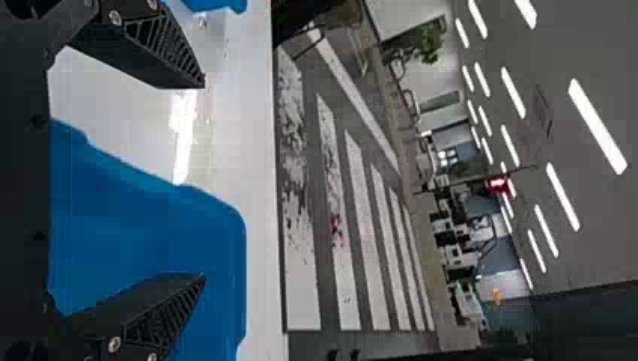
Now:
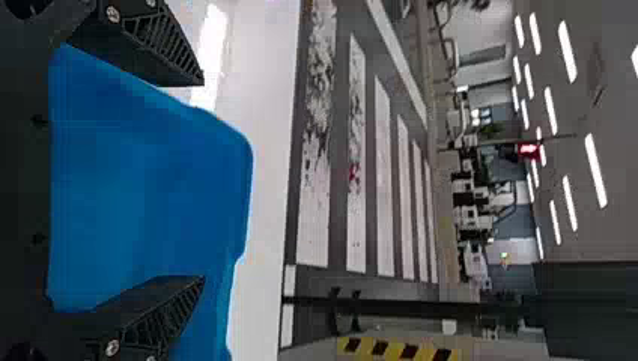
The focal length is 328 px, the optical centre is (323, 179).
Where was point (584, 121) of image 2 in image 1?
[541, 152]
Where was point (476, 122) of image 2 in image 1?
[444, 163]
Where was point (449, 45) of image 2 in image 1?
[408, 96]
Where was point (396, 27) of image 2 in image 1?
[358, 84]
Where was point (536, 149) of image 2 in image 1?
[504, 182]
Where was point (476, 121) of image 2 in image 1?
[444, 161]
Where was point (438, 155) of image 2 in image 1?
[414, 198]
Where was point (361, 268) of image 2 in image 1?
[356, 325]
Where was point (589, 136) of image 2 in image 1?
[549, 164]
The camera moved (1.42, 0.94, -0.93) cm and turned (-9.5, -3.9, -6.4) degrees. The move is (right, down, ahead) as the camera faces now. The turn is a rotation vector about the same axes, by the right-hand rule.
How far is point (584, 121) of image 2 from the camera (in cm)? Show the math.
In image 1: (541, 152)
Lens distortion: small
With the camera's turn undone = (541, 152) rotated by (9.5, 3.9, 6.4) degrees = (585, 121)
Disparity in x = 585 - 584 = 1 px, too small to triangulate
Depth by eye: about 471.0 cm
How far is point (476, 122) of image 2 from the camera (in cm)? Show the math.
In image 1: (444, 163)
Lens distortion: small
With the camera's turn undone = (444, 163) rotated by (9.5, 3.9, 6.4) degrees = (477, 122)
Disparity in x = 477 - 476 = 1 px, too small to triangulate
Depth by eye: about 766.4 cm
